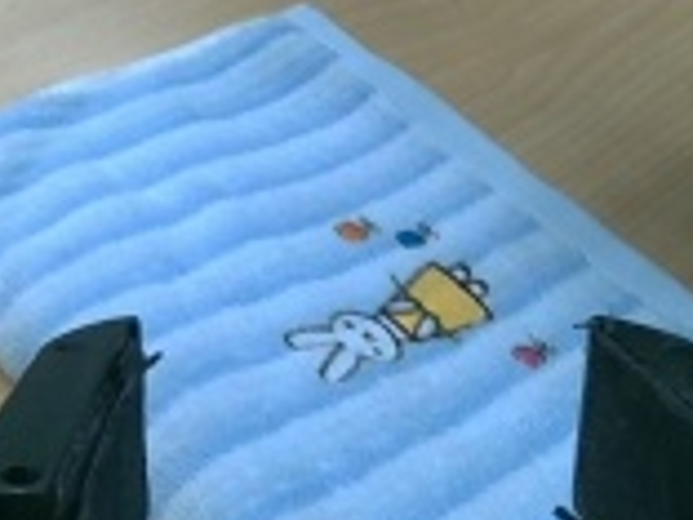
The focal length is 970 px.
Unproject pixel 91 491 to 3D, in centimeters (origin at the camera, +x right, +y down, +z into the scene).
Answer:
(-2.1, 1.9, 7.7)

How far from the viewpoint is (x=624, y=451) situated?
0.310 feet

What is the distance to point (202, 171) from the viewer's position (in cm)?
27.7

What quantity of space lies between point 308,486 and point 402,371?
4.5cm

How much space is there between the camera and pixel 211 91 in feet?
1.009

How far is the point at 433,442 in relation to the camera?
0.711 feet

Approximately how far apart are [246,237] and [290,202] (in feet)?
0.073

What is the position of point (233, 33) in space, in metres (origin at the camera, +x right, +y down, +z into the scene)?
(-0.038, -0.074, 0.322)

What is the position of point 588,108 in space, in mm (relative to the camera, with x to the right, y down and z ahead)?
(83, -52, 348)

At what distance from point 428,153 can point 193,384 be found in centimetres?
11.6

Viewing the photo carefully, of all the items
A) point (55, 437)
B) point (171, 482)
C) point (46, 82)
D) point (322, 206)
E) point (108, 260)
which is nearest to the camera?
point (55, 437)

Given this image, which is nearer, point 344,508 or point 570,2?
point 344,508

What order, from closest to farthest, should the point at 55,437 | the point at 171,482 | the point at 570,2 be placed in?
the point at 55,437 < the point at 171,482 < the point at 570,2

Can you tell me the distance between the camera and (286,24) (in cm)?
32.5

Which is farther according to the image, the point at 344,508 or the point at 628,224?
the point at 628,224

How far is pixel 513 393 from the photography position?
9.20 inches

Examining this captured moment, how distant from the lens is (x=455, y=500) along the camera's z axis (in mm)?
205

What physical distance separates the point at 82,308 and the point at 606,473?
0.520 feet

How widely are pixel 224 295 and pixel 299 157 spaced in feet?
0.222

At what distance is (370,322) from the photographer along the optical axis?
244 mm

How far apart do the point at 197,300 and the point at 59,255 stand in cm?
3.9

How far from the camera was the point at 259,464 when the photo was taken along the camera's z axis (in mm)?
199

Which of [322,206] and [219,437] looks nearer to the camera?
[219,437]
